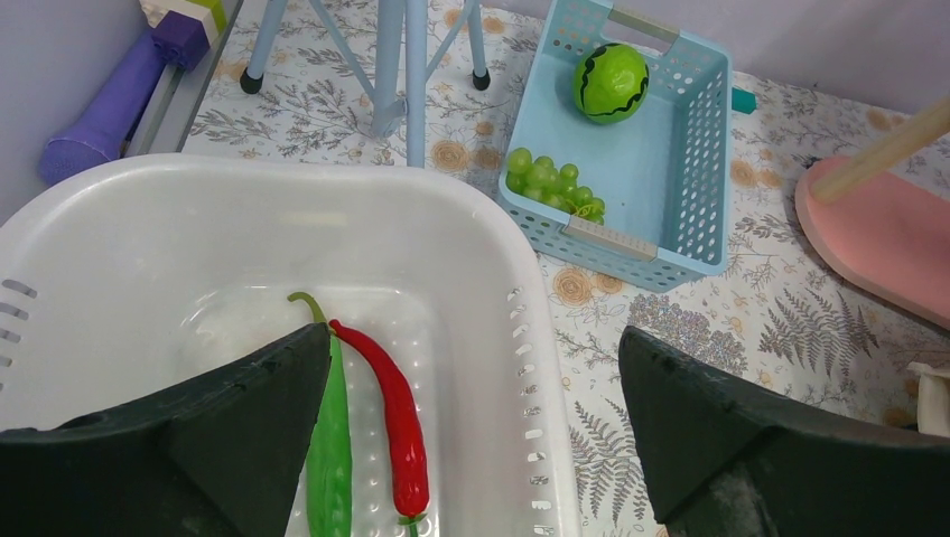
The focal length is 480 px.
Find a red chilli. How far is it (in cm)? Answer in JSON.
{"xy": [392, 414], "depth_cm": 35.9}
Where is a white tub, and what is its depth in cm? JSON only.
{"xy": [336, 190], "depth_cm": 30.9}
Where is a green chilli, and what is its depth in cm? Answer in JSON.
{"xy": [331, 470], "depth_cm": 33.1}
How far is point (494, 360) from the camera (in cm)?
31.6
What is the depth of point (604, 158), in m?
0.54
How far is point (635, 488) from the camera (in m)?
0.40
